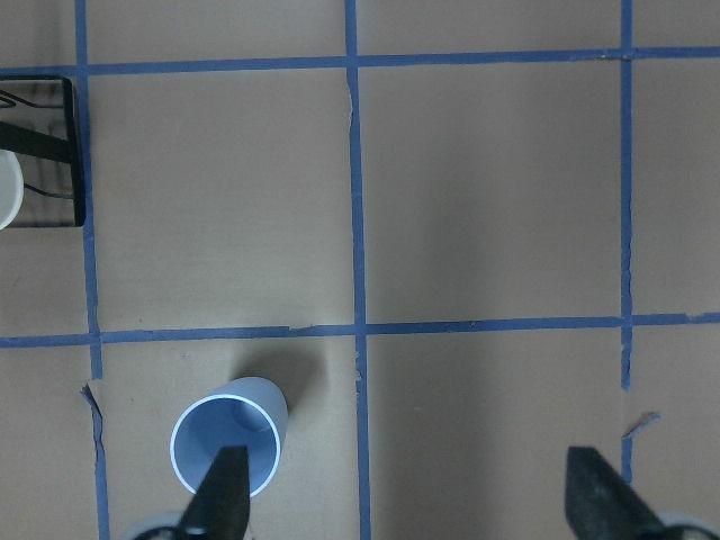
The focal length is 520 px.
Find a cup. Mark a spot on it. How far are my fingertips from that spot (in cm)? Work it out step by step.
Where the fingertips would meet: at (403, 459), depth ≈ 16.0 cm
Cup: at (243, 413), depth ≈ 47.4 cm
Ahead = object depth - fingertip depth = 47.4 - 16.0 = 31.4 cm
Right of the fingertips ≈ -12.1 cm
Down from the fingertips ≈ 7.1 cm
Straight-line distance = sqrt(ahead^2 + right^2 + down^2) = sqrt(31.4^2 + (-12.1)^2 + 7.1^2) = 34.4 cm
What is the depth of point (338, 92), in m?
0.461
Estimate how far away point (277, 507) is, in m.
0.480
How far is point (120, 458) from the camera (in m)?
0.477
